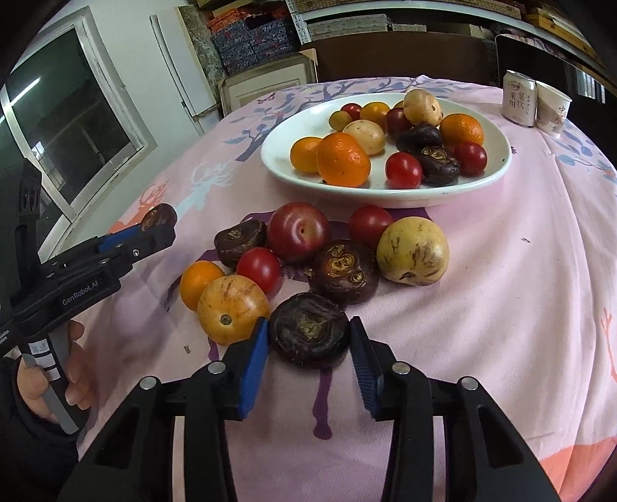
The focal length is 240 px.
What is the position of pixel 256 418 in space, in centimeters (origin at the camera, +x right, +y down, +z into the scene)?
(-3.0, 8.5, 10.9)

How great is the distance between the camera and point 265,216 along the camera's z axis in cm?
20.8

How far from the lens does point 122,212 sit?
907 mm

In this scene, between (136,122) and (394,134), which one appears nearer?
(394,134)

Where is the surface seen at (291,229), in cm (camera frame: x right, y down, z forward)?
(-1.1, -2.1, 14.3)

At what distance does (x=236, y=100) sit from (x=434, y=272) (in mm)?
1491

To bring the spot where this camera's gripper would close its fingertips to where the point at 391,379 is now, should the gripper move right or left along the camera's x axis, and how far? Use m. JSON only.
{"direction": "right", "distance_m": 0.028}

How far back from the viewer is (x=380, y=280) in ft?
0.465

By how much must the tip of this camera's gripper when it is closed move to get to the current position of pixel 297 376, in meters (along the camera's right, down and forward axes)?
(-0.008, 0.025, -0.009)

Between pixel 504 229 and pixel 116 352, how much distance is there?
0.346 meters

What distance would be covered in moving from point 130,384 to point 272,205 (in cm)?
20.5

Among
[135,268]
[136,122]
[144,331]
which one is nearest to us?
[144,331]

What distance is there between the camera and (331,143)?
0.159 meters

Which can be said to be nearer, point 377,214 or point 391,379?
point 391,379

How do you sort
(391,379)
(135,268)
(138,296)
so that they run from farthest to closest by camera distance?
(135,268), (138,296), (391,379)

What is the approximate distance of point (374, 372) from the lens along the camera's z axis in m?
0.078

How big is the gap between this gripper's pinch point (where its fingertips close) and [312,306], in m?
0.017

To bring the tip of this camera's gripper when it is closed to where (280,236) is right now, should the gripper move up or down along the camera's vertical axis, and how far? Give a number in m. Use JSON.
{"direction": "up", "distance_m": 0.053}

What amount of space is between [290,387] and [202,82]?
64.34 inches

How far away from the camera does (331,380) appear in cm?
11.4

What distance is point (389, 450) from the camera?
0.083 metres

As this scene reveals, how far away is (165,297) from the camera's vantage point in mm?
183

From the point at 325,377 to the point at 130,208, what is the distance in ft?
1.371

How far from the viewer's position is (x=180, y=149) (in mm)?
1114

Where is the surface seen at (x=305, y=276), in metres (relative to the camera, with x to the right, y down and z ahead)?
(-0.003, 0.009, 0.158)

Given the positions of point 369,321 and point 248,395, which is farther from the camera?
point 369,321
